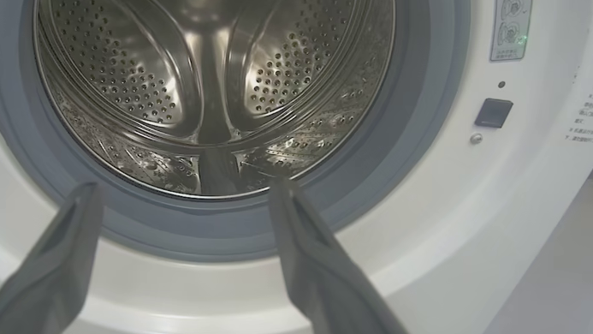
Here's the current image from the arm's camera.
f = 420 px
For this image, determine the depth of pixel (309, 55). 0.611 metres
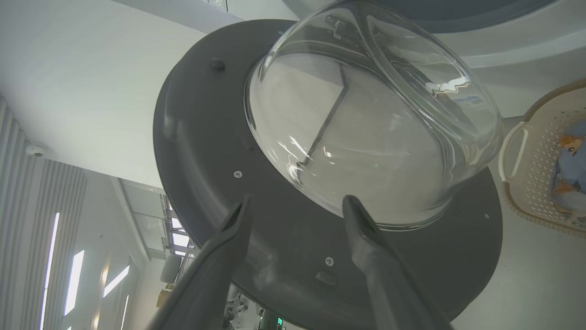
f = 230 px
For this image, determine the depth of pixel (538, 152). 0.388 metres
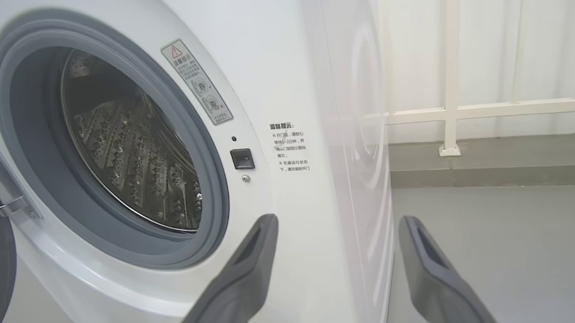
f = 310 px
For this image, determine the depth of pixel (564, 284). 0.557 metres
